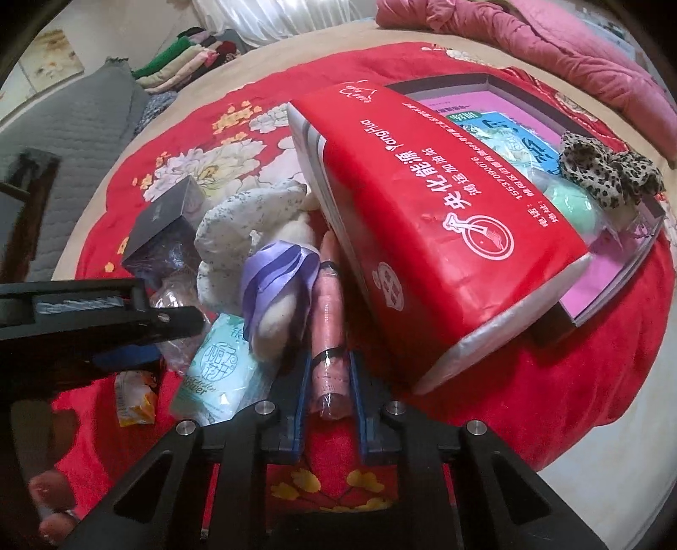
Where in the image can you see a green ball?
(567, 199)

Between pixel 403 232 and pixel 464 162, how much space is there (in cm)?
4.2

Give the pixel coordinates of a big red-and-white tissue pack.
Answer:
(423, 212)

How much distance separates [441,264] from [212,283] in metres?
0.14

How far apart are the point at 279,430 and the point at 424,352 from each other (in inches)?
1.95

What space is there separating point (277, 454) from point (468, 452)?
54mm

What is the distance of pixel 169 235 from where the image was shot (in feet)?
0.53

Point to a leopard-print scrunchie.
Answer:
(605, 174)

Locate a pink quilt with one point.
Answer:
[550, 42]

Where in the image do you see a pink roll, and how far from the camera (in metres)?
[328, 305], 0.118 metres

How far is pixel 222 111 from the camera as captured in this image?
40.3cm

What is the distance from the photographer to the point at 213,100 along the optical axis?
52.8cm

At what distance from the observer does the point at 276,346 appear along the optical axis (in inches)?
4.30

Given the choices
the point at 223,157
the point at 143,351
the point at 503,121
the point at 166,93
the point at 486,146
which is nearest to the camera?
the point at 486,146

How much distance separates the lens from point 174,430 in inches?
2.36

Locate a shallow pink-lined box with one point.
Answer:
(609, 288)

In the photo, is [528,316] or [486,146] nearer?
[528,316]

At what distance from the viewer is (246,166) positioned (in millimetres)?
262

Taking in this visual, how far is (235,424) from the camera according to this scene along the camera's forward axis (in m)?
0.07

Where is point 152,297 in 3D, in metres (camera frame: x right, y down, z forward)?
(-0.158, 0.007, 0.188)

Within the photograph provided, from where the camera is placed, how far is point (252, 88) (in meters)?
0.42

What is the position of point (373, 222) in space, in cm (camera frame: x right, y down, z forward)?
(1.3, -2.1, 8.1)

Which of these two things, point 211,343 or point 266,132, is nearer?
point 211,343
